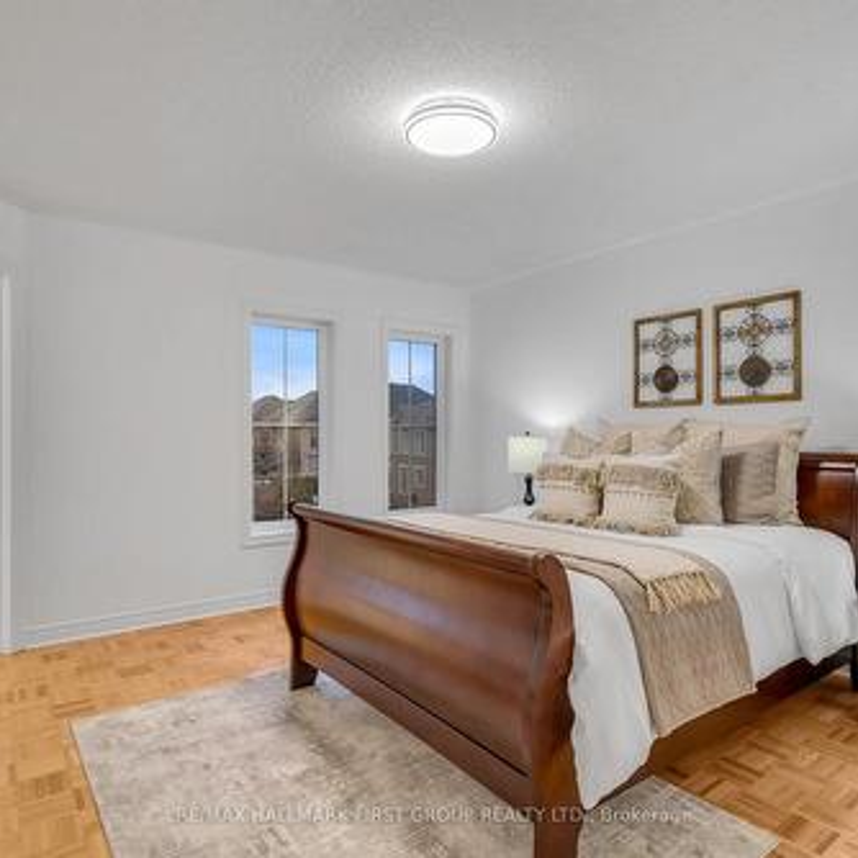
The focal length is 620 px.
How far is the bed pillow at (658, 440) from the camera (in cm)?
342.8
